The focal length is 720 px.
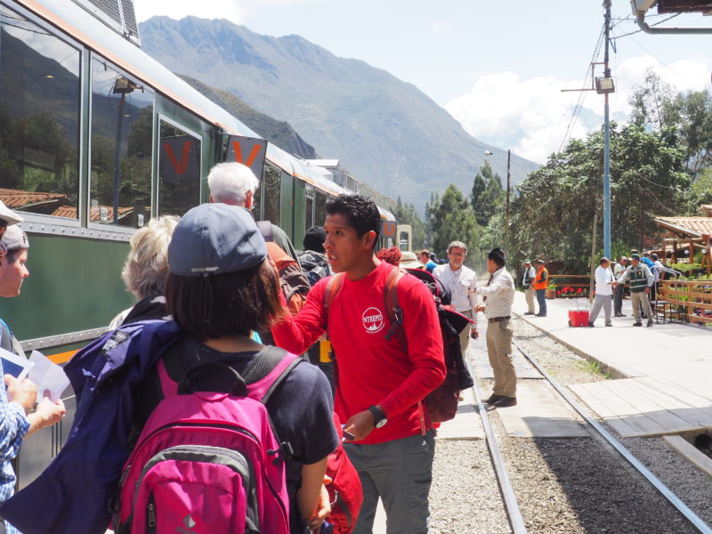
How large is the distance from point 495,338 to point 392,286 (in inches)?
237

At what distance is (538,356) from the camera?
13.8m

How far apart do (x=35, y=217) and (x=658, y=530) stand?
4.44 meters

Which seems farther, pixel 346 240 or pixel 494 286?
pixel 494 286

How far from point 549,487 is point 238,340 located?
484 cm

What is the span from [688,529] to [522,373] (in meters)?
6.67

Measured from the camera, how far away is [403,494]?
3.00 metres

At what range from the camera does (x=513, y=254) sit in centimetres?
4225

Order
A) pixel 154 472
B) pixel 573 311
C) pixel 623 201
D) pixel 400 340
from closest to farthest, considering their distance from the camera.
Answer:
pixel 154 472, pixel 400 340, pixel 573 311, pixel 623 201

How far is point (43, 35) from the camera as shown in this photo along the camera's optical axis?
402 cm

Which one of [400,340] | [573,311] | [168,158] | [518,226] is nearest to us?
[400,340]

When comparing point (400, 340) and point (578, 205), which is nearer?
point (400, 340)

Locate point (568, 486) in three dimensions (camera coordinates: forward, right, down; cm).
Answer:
(589, 173, 179)

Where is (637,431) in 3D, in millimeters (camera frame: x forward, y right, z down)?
(7574, 2957, 1724)

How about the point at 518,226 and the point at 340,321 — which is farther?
the point at 518,226

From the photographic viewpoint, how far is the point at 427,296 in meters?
2.98

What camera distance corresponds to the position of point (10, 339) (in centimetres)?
264

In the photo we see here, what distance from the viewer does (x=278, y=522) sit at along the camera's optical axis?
1.55m

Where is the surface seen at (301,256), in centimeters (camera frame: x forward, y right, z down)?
(522, -40, -7)

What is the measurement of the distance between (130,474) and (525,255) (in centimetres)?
4058

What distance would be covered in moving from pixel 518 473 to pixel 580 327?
12.7 m

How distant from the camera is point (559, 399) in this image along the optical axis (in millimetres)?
9477

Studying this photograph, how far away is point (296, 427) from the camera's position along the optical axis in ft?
5.39
